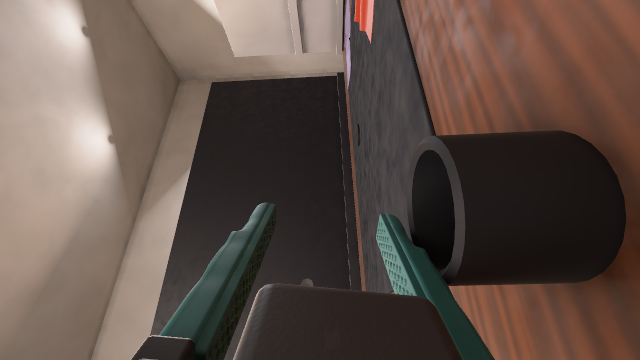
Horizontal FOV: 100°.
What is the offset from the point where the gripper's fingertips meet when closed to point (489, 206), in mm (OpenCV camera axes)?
(53, -16, -75)

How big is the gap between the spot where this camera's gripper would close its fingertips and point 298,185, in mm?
1060

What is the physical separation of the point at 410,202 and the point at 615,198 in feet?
0.257

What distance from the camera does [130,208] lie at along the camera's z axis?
2419mm

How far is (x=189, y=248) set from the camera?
43.76 inches

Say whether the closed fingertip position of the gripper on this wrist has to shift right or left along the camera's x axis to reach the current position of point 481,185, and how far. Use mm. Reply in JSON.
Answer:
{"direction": "right", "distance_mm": 51}

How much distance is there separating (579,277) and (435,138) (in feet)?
0.240

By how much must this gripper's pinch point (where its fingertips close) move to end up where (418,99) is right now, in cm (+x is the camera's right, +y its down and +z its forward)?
(9.5, -10.6, 10.9)

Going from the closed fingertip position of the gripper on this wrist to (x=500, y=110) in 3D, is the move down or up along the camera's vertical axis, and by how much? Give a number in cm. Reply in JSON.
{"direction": "up", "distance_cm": 6.4}

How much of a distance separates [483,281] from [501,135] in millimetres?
58

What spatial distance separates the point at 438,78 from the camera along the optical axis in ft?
0.775

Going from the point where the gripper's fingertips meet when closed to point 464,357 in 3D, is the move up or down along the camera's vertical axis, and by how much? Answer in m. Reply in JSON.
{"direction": "down", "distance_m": 0.022}

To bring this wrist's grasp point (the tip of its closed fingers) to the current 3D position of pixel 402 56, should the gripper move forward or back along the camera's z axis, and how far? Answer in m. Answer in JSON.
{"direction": "forward", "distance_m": 0.161}

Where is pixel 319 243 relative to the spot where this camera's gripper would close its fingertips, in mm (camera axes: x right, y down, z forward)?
(-6, 229, 926)

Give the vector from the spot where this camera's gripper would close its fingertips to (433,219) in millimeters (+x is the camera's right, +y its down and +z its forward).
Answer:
(58, -3, -17)

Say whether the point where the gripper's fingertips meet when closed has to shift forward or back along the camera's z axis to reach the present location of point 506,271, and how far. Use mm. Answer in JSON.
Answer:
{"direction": "back", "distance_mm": 68}

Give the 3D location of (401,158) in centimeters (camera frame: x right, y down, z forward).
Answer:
(10.4, -2.8, 35.0)

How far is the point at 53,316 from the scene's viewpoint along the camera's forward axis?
1.724 metres

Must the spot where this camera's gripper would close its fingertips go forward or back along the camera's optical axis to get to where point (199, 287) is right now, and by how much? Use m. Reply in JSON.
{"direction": "back", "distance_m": 0.077}

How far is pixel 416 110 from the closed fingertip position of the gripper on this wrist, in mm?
179
